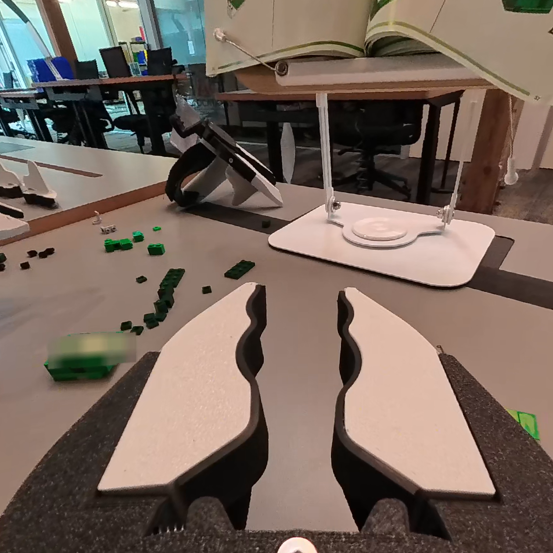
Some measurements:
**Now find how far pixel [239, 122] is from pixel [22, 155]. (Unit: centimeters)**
Approx. 426.5 cm

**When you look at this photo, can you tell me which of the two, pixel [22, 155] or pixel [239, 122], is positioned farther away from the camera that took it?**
Pixel [239, 122]

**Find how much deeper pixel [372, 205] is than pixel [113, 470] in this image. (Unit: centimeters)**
Approx. 44.8 cm

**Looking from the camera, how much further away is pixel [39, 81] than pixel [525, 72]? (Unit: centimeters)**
Approx. 314.0 cm

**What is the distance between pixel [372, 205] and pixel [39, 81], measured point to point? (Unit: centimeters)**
Approx. 388.1 cm

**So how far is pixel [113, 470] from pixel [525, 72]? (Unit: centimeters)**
Approx. 32.5 cm

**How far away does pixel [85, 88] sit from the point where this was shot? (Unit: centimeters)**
Approx. 315.9 cm

